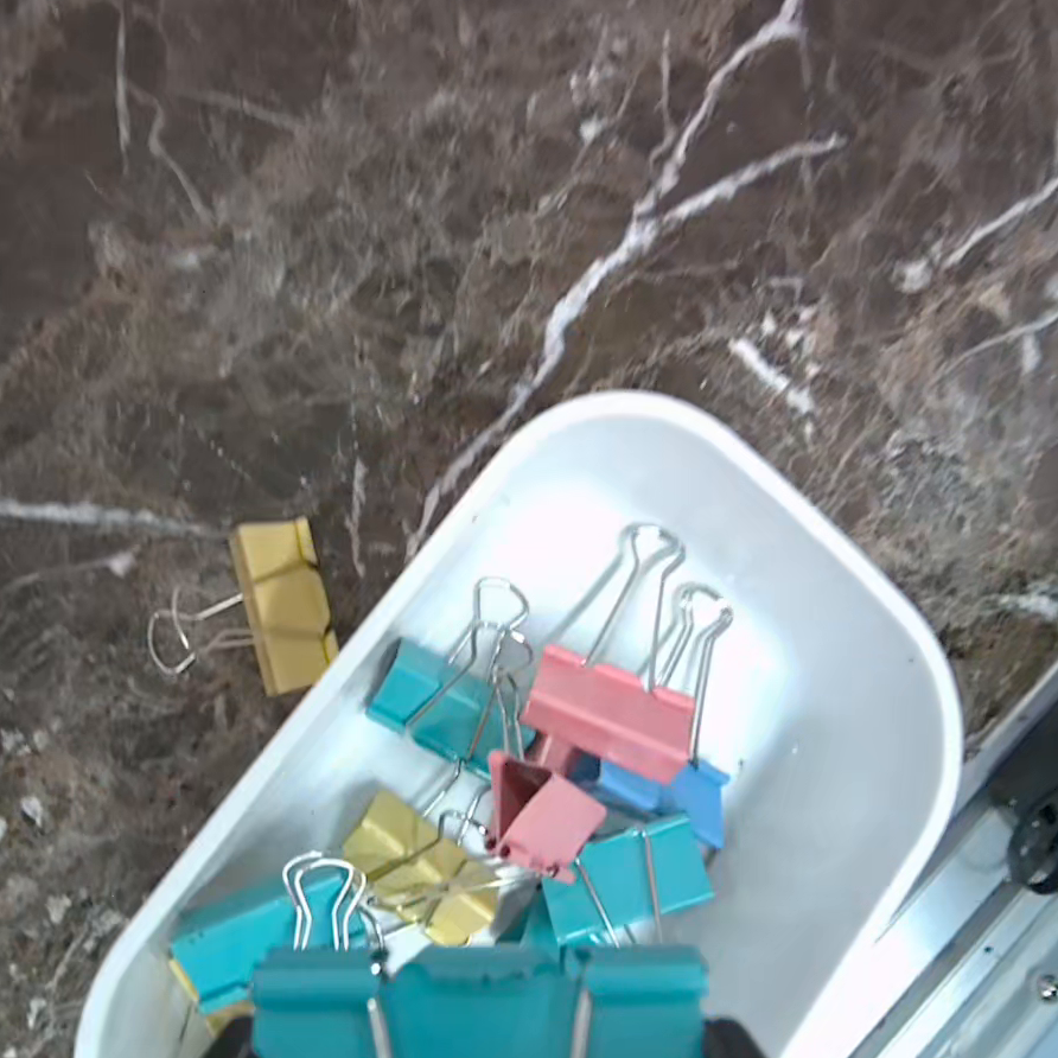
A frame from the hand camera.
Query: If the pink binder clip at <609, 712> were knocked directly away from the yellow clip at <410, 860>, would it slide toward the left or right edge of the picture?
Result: Right
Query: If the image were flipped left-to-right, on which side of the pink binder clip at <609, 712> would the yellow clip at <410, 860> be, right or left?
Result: Right
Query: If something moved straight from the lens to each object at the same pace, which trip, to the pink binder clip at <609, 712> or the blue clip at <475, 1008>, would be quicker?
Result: The blue clip
